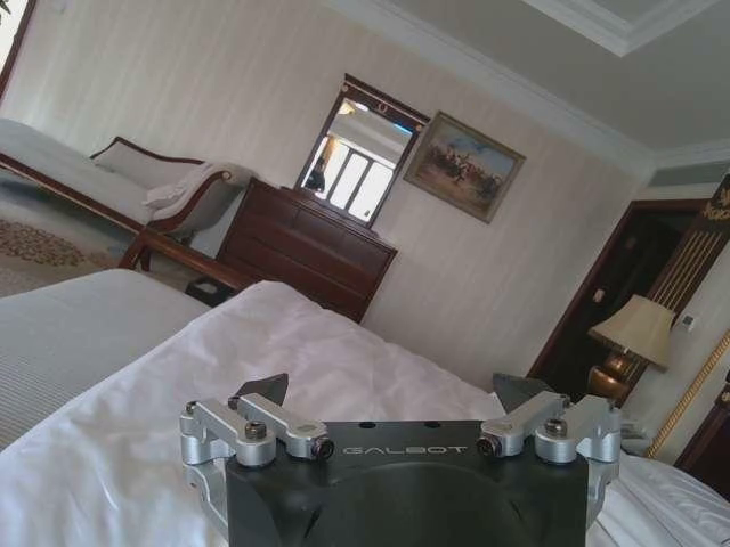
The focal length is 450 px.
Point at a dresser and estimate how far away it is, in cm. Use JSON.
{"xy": [282, 238], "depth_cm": 327.2}
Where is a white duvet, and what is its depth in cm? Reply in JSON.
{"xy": [92, 478], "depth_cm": 49.4}
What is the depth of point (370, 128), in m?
3.551
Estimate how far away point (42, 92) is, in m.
3.506
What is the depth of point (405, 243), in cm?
373.4
